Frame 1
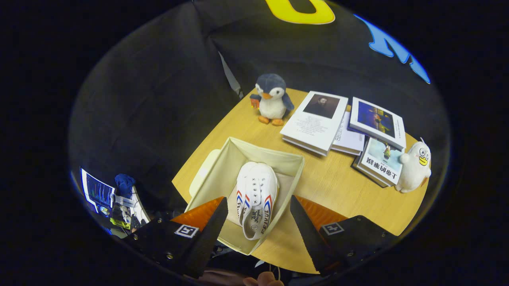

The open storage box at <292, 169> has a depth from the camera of 32.5 cm.
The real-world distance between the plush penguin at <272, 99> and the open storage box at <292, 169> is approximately 26.4 cm.
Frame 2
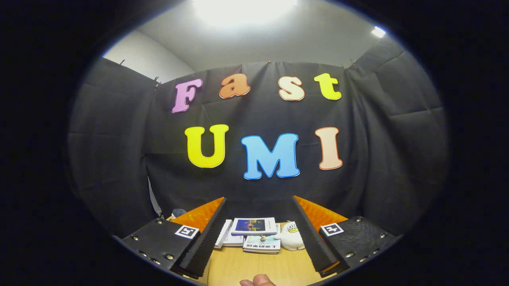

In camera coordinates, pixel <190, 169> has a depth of 79.9 cm.
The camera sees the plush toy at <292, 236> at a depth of 41.1 cm.
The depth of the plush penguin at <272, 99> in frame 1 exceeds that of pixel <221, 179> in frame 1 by 7.1 cm.
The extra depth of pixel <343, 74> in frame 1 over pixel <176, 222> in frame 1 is 30.2 cm.
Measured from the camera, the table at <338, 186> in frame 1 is 33.0 cm away.
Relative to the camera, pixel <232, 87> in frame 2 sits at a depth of 81.4 cm.
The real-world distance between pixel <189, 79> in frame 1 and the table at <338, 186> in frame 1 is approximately 100.6 cm.
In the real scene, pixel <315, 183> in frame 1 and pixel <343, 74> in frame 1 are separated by 51.1 cm, point to point.
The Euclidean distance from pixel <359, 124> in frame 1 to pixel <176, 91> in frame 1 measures 95.7 cm.
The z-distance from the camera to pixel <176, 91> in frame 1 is 63.3 cm.
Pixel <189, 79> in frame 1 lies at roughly 64.8 cm from the camera.
